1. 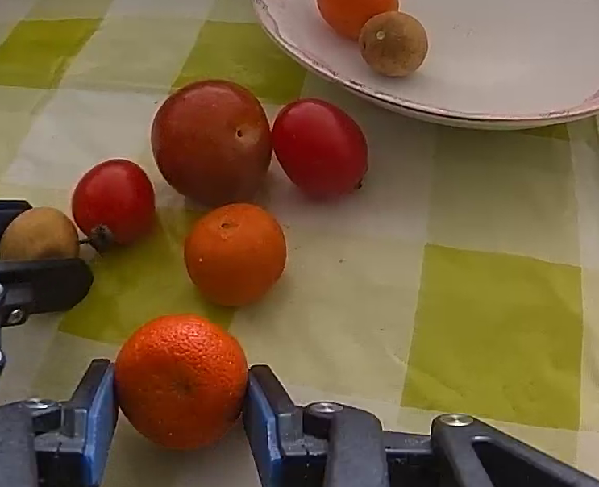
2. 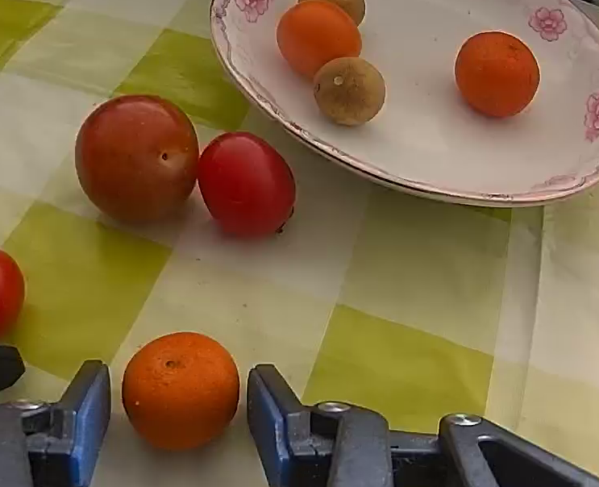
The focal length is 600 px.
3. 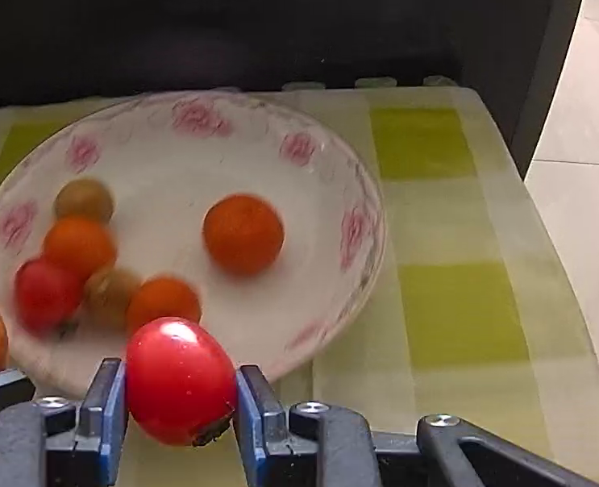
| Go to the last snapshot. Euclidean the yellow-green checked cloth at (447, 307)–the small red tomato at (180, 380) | 0.171m |
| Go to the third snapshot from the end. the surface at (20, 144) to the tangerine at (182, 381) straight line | 0.164m |
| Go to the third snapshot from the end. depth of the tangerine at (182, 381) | 0.130m |
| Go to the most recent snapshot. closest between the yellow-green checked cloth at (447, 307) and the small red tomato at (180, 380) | the small red tomato |
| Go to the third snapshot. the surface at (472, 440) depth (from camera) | 0.089m |
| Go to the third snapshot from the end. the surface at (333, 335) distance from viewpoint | 0.185m |
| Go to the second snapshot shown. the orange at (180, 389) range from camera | 0.132m |
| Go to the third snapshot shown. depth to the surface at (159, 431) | 0.132m |
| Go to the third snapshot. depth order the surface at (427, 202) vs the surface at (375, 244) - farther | the surface at (427, 202) |
